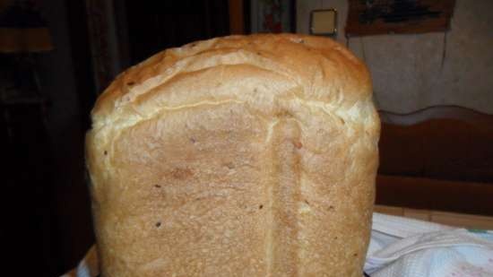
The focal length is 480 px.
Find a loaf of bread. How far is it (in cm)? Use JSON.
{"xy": [237, 160], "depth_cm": 29.4}
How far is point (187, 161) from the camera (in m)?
0.290
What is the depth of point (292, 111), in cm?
28.9
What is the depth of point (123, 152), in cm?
28.9
